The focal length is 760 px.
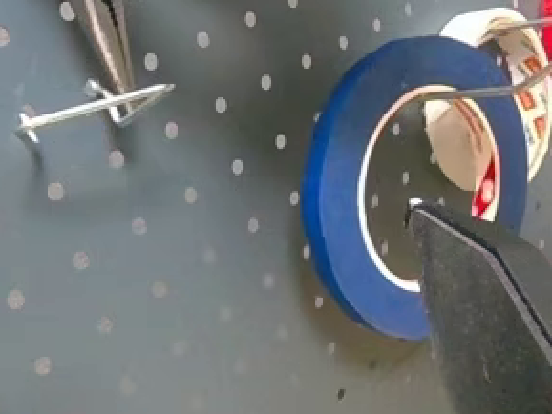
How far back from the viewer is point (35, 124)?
0.211 meters

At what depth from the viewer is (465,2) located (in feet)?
1.212

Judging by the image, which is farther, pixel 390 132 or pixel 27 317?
pixel 390 132

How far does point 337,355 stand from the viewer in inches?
12.84

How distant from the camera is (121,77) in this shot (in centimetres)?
22.7

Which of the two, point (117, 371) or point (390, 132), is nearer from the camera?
point (117, 371)

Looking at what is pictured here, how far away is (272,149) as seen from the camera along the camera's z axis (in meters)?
0.285

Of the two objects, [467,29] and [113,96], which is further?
[467,29]

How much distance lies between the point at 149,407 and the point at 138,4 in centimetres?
13.4

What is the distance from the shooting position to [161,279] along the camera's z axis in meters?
0.252

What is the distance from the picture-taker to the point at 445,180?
0.370m

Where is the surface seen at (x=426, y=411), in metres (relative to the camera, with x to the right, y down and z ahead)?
(0.073, 0.100, 0.381)

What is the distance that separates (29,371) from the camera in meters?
0.218

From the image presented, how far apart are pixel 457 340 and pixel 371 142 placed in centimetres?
19.3

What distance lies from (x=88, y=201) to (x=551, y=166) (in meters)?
0.306

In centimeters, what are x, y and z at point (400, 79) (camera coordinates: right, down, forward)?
(4.8, -5.1, 30.8)

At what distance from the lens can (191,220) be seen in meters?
0.260

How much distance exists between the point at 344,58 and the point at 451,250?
8.03 inches

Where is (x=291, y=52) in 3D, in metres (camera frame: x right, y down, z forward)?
(0.005, -0.058, 0.288)

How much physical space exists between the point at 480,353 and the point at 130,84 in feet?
0.505

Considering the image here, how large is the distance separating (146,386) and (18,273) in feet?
0.213
